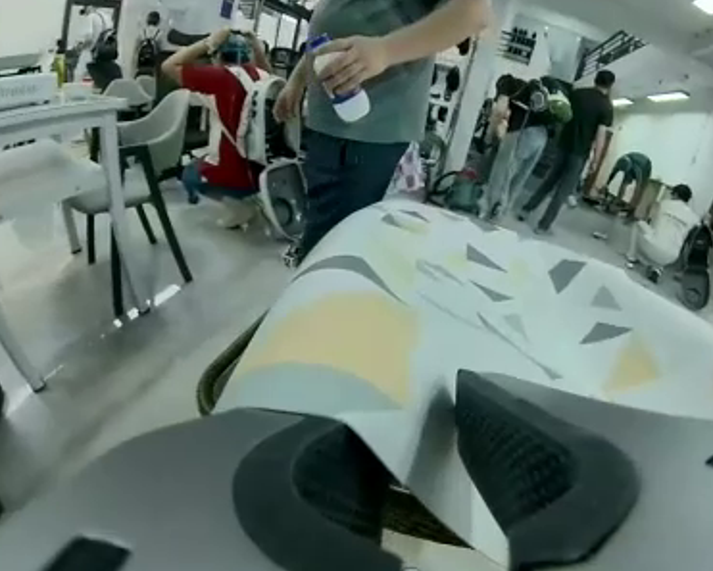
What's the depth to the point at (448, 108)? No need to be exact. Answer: It's 260 cm away.
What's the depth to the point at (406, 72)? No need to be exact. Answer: It's 55 cm away.
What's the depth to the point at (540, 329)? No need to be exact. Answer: It's 36 cm away.
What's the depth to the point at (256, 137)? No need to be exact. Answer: It's 135 cm away.
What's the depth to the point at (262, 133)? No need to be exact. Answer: It's 135 cm away.
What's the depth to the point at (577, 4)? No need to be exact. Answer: It's 167 cm away.
